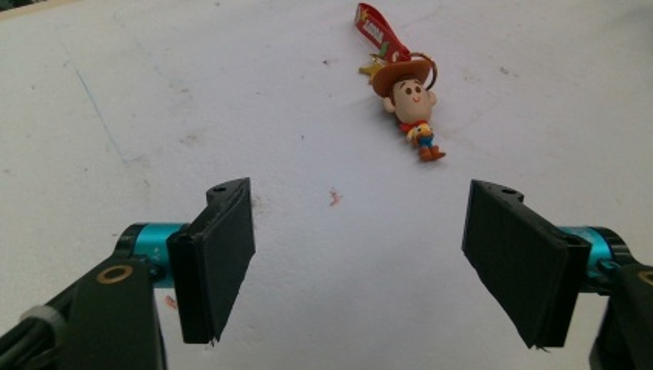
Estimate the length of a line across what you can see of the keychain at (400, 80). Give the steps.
Real span ≈ 4.2 cm
Endpoints: (378, 95), (432, 59)
Span in pixels = √((432 − 378)² + (95 − 59)²) = 65 px
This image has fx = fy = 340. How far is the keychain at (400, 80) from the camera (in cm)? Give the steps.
Distance = focal length × real span ÷ span in pixels = 340 × 4.2 ÷ 65 = 22.0 cm
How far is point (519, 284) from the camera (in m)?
0.077
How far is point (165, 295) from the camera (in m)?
0.159
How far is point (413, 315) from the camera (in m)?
0.155
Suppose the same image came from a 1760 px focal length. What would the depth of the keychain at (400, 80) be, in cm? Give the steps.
Distance = focal length × real span ÷ span in pixels = 1760 × 4.2 ÷ 65 = 113.7 cm
